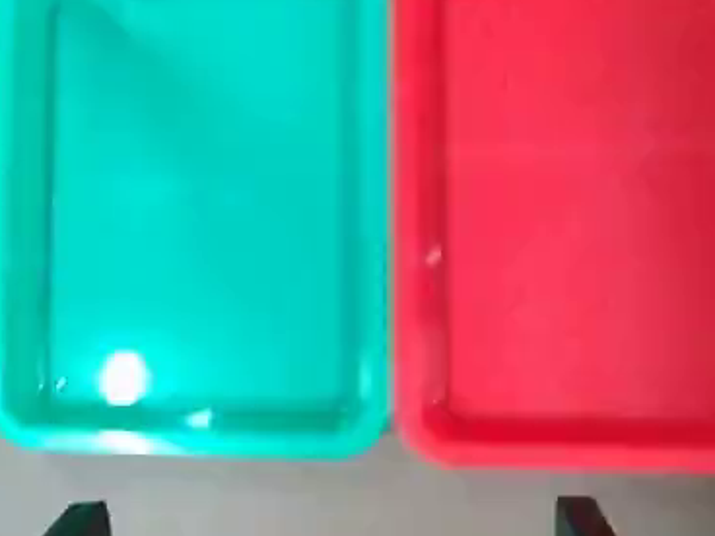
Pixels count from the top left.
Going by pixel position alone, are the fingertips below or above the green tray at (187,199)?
Below.
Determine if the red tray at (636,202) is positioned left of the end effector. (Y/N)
N.
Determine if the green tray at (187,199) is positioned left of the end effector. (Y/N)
Y.
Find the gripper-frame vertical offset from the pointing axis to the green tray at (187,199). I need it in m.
Up: 0.042 m.
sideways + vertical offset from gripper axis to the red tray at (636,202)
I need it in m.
Right: 0.160 m, up: 0.042 m.
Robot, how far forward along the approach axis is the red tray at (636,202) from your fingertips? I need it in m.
0.303 m.
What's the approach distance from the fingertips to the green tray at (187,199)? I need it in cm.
34.4 cm.
